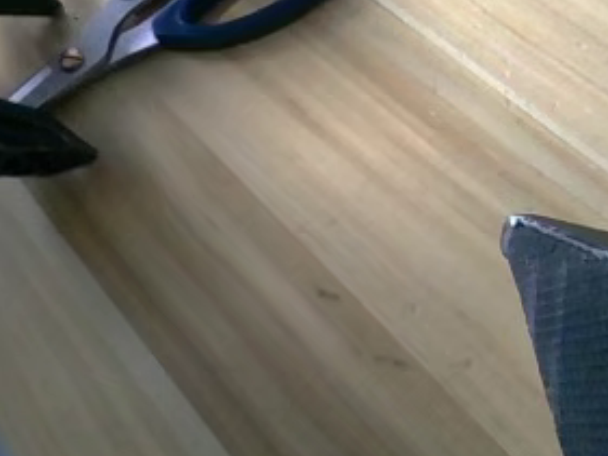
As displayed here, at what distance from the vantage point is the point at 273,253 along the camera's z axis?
0.26 m

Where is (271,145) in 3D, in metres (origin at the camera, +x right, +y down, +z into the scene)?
(-0.011, -0.027, 0.280)

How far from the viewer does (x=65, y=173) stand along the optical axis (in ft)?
0.95

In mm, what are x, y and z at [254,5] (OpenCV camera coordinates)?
(-18, -81, 308)

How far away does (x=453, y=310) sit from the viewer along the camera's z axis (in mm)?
249

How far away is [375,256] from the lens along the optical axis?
0.848 feet

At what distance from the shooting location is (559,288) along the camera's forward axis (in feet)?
0.32

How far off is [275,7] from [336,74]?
34 mm

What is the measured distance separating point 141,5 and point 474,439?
18.7 cm

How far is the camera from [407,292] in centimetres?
25.3

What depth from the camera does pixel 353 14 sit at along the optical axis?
29.9 cm

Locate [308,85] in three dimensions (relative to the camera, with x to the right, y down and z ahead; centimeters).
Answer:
(0.1, -4.8, 28.8)

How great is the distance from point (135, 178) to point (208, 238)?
36mm

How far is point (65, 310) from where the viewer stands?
0.868ft

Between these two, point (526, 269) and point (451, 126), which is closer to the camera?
point (526, 269)

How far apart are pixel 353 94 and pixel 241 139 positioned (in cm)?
3.9

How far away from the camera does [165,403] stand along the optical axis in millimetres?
247

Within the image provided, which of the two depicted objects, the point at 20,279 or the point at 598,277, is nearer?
the point at 598,277

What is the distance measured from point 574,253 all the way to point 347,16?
21.8 cm

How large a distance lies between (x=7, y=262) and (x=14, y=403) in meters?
0.05

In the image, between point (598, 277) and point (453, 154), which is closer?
point (598, 277)
